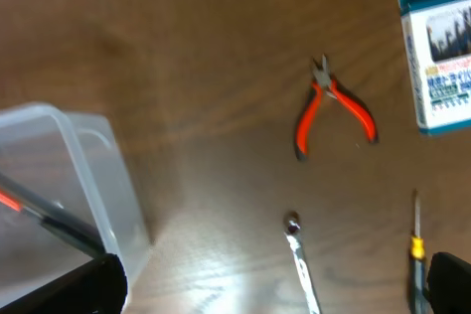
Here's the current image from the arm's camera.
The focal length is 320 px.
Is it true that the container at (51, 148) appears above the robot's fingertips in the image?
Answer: yes
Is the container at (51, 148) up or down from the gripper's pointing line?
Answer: down
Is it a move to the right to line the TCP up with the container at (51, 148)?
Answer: no
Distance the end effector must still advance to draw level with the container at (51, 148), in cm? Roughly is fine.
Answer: 25
